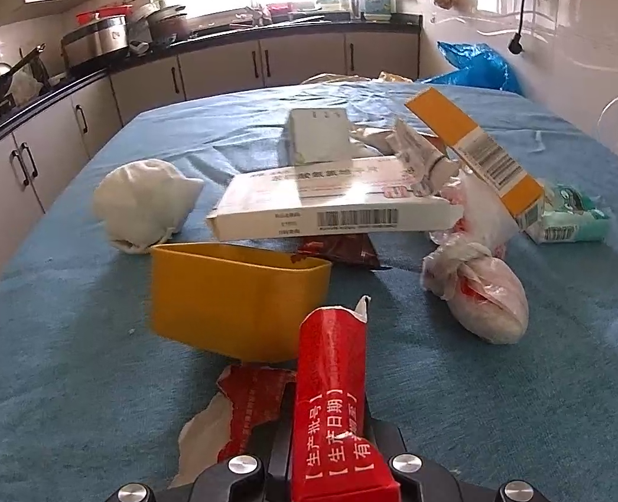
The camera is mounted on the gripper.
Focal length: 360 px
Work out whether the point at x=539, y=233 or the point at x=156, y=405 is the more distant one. point at x=539, y=233
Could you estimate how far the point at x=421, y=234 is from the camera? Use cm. 21.7
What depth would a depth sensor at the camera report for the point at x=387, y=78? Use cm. 93.0
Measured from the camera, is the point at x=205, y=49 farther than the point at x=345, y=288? Yep.
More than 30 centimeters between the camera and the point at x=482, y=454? Nope.
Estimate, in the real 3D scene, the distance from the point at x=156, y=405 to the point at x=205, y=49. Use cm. 164.5
